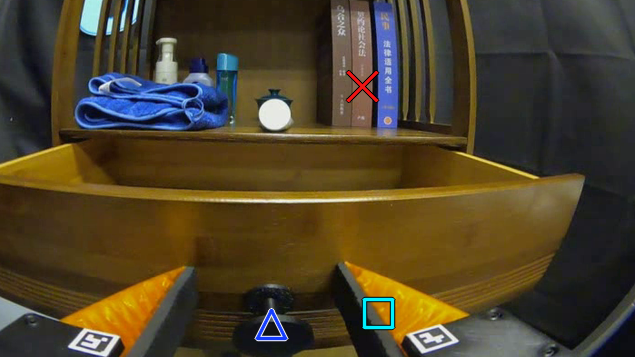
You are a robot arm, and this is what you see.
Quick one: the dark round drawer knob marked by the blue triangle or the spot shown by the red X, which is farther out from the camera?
spot shown by the red X
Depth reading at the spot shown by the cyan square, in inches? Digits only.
4.0
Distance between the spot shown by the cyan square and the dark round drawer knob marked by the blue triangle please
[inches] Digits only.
1.7
